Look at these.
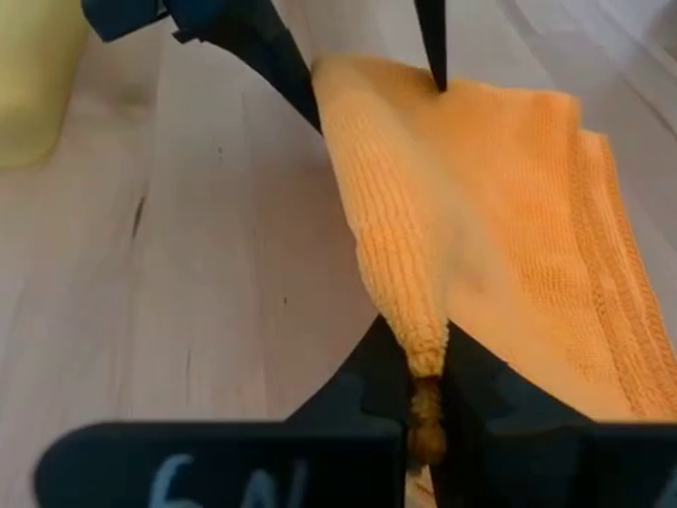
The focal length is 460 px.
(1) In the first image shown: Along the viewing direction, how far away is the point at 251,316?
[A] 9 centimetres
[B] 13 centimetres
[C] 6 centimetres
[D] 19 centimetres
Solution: D
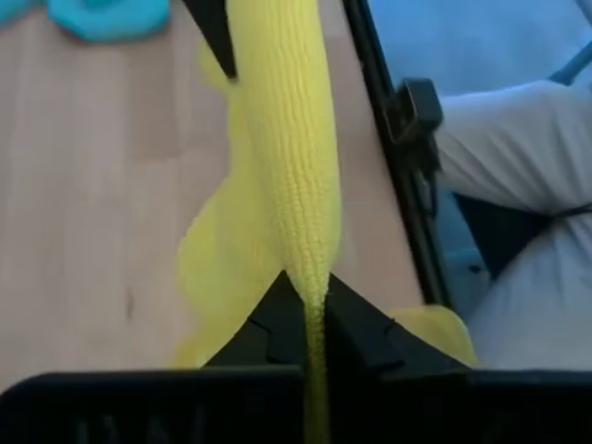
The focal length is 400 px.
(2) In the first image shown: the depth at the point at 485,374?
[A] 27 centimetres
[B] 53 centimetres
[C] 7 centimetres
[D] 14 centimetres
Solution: C
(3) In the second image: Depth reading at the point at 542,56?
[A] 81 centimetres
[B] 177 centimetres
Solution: B
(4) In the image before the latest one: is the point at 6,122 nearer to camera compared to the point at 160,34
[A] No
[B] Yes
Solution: B
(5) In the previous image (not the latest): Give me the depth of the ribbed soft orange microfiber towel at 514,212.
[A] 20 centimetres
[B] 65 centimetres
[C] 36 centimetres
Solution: A
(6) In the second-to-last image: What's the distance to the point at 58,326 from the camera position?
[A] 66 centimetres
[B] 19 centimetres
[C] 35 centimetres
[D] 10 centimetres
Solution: B
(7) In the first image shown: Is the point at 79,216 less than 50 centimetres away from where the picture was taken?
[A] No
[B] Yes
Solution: B
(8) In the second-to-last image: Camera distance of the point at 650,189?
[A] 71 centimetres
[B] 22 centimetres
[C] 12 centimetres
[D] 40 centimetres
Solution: B
